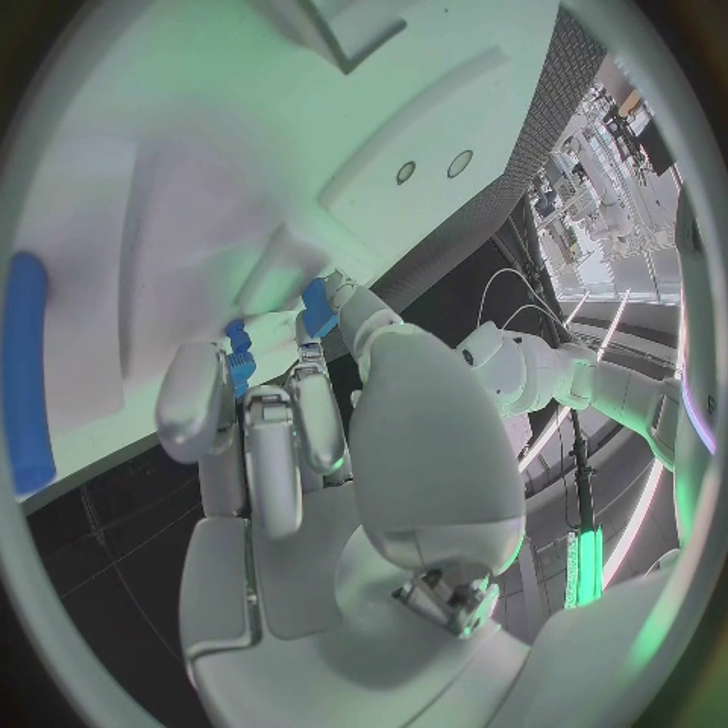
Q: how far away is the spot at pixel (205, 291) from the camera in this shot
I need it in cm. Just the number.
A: 8.1
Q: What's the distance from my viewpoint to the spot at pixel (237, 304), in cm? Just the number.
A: 10.9
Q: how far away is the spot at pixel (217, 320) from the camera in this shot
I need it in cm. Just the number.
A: 10.6
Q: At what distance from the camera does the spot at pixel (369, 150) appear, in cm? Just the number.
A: 7.0
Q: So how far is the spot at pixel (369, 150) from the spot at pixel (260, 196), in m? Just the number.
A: 0.049
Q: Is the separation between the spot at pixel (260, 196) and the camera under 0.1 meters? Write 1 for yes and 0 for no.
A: 1
